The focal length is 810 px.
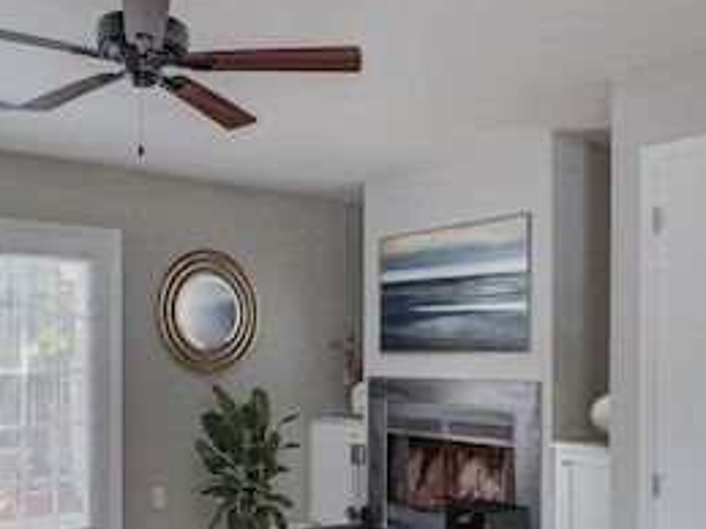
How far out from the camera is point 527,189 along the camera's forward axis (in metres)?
4.58

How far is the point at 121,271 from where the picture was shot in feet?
16.6

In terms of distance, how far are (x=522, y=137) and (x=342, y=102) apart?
1.16 meters

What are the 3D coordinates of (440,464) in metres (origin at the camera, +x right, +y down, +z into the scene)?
(0.53, 1.26, 4.96)

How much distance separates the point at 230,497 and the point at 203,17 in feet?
10.6

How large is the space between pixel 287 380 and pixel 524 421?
201 cm

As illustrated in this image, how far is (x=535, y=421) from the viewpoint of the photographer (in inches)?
173

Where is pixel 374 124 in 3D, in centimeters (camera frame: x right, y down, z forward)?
(10, -69, 428)

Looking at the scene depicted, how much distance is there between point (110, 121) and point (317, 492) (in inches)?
119

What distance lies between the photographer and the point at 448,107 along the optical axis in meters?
4.04

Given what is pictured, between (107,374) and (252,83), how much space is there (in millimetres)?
2240

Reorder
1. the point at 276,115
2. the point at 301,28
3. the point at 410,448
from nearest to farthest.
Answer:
the point at 301,28, the point at 276,115, the point at 410,448

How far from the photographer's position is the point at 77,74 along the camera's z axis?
3494 millimetres

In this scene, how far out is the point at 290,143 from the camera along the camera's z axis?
4.63m

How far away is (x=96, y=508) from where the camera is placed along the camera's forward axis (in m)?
4.79

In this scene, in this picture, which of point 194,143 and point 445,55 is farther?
point 194,143

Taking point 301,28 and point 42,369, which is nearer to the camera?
point 301,28

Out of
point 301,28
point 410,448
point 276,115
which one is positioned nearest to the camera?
point 301,28

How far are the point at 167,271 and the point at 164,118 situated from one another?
1.43m

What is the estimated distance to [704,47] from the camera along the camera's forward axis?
131 inches

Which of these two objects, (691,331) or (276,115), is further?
(276,115)

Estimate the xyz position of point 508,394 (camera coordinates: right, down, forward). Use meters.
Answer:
(0.86, 0.74, 4.53)

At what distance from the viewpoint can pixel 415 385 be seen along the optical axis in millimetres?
5064
